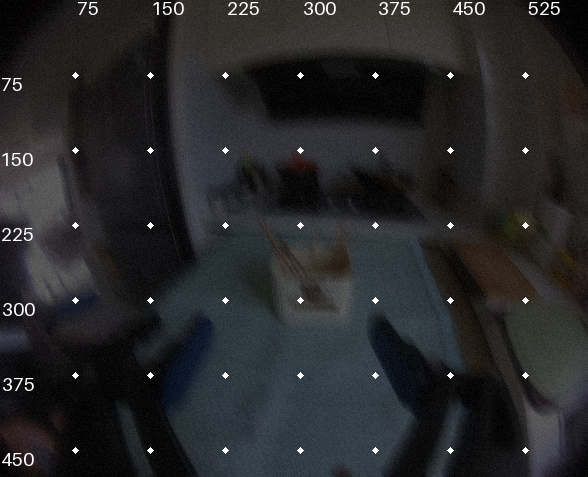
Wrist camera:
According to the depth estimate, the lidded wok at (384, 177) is 34 inches from the camera.
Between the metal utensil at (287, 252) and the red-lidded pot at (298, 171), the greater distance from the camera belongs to the red-lidded pot.
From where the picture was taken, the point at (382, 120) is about 40 inches away.
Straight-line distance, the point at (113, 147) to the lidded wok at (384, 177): 58 inches.
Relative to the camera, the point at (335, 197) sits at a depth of 45 inches.
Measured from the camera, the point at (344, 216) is 35 inches away.
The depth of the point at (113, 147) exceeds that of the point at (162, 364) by 33 inches.
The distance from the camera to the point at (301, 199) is 43 inches.
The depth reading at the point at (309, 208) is 40 inches.
